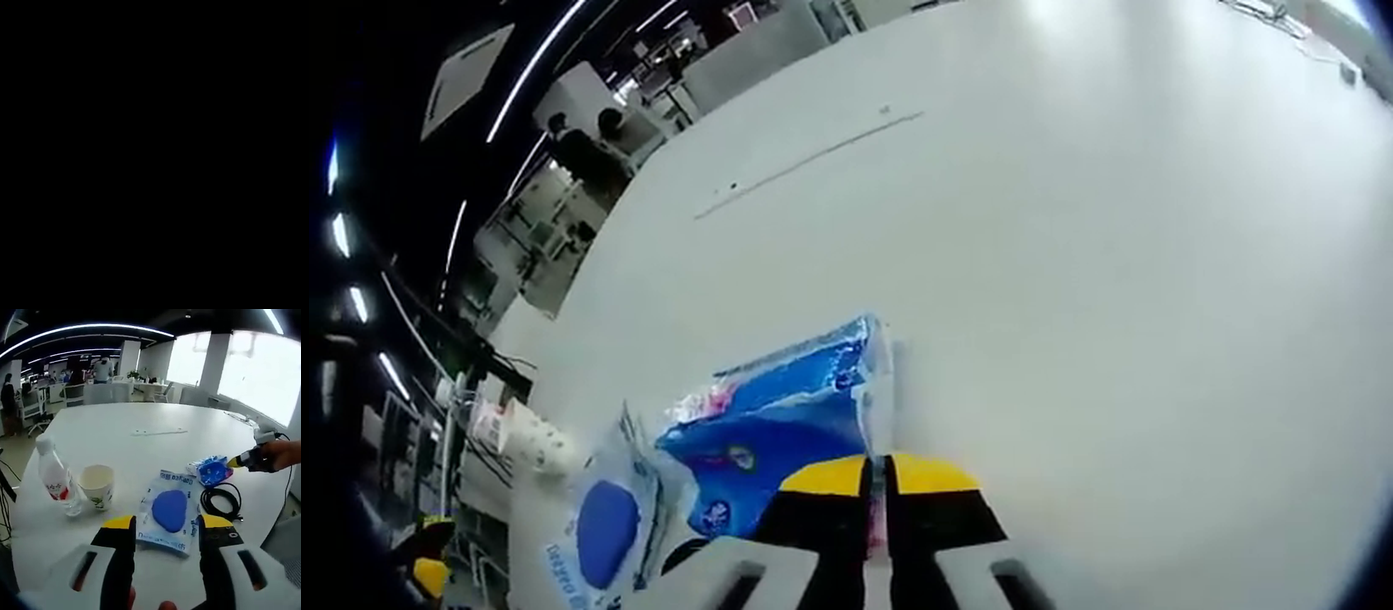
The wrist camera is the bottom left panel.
**Is point (160, 394) more distant from the camera than 700 cm? Format: JSON**
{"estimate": false}

**How far does the plastic bottle at pixel (57, 477) lie from the point of view of this shot? (Unit: centimeters) No need to be exact. Format: JSON**
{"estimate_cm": 17}

**Farther one, point (220, 373) or point (175, 355)? Format: JSON**
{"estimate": "point (175, 355)"}

**Ranking point (230, 454) and point (229, 368) by distance from the camera, which comes out farther? Format: JSON**
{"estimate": "point (229, 368)"}

**In terms of distance from the camera, does point (120, 434) exceed point (220, 394)? Format: JSON**
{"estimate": false}

**Tell me the distance between the plastic bottle at pixel (57, 477) and point (229, 368). (Unit: centimeters) No need to be exact. Format: JSON**
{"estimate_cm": 338}

